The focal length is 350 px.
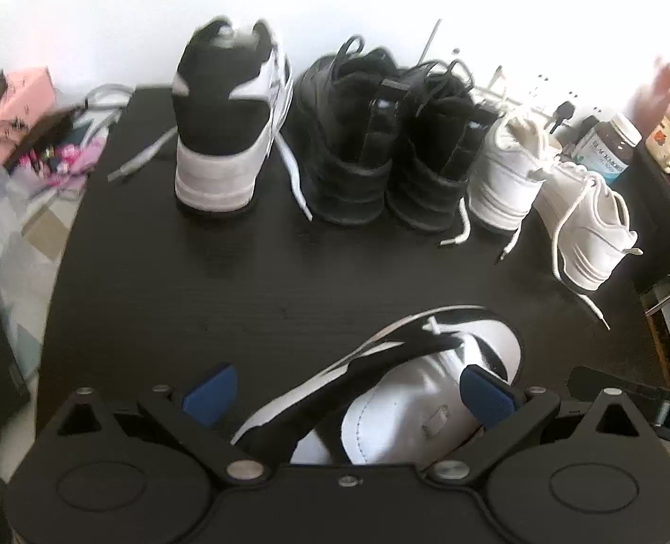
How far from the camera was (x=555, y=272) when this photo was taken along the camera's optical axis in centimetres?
39.0

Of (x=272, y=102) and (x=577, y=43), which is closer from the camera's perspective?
(x=272, y=102)

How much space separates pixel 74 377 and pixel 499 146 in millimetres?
467

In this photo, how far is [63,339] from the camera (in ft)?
0.726

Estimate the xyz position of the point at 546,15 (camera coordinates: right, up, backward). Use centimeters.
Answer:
(31.9, 39.9, -35.5)

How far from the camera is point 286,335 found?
276 millimetres

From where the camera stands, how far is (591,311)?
38.5cm

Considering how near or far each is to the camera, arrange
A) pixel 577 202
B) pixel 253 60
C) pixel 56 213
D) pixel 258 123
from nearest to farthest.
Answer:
1. pixel 253 60
2. pixel 258 123
3. pixel 56 213
4. pixel 577 202

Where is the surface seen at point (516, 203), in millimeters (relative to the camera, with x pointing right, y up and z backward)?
(205, 79, -357)

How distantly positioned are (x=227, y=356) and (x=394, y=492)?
0.225 meters

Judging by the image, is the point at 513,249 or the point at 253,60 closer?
the point at 253,60

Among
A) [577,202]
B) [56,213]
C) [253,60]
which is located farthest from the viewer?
[577,202]

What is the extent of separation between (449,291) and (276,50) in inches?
11.10

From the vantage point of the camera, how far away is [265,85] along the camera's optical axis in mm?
242

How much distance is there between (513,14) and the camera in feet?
1.196

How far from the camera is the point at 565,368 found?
1.080 ft

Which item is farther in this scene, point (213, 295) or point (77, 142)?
point (77, 142)

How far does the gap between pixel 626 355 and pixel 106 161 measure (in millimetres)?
720

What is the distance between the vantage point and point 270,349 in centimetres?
26.7

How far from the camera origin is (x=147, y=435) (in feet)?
0.256

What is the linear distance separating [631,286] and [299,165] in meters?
0.572

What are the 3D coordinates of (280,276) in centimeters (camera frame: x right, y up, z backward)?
(-4.7, -0.4, -30.2)

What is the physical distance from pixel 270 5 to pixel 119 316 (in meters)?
0.405
